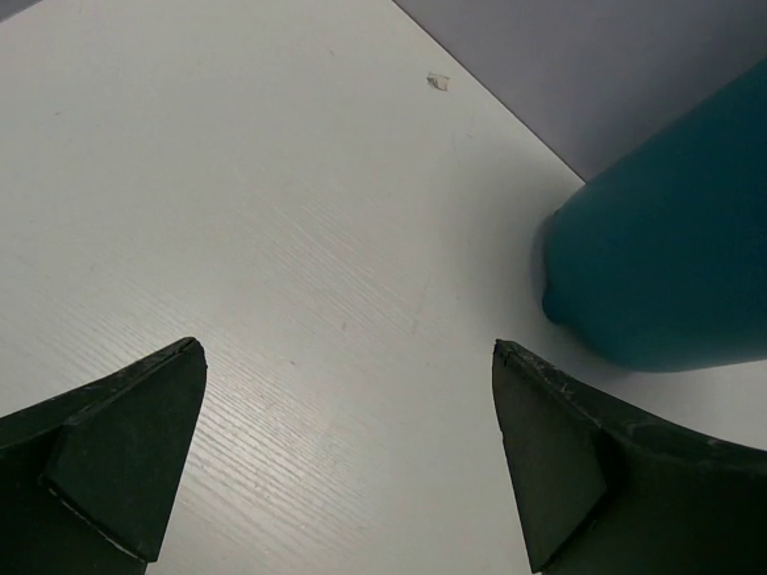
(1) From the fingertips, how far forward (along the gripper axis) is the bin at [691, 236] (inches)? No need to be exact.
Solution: 7 in
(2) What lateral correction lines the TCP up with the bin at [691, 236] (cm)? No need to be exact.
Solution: Right by 24 cm
